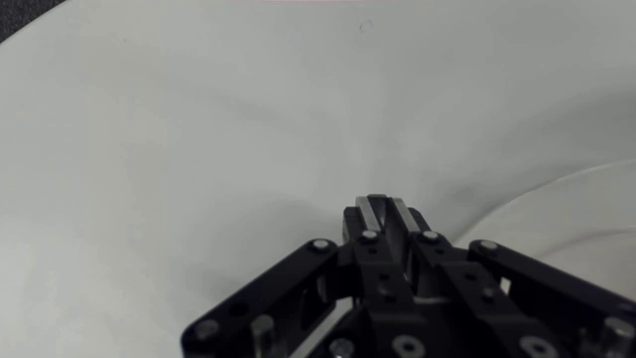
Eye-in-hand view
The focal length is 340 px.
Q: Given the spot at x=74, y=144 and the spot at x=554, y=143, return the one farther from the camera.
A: spot at x=74, y=144
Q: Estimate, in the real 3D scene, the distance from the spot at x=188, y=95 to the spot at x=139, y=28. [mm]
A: 48
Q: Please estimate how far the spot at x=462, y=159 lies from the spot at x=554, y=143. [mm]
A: 48
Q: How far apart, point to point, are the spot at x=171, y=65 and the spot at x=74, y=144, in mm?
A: 89
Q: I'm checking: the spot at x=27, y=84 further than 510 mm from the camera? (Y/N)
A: N.
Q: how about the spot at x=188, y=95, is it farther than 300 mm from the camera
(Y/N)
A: N.
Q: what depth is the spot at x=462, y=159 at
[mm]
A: 195
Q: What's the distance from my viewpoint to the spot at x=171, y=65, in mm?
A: 208
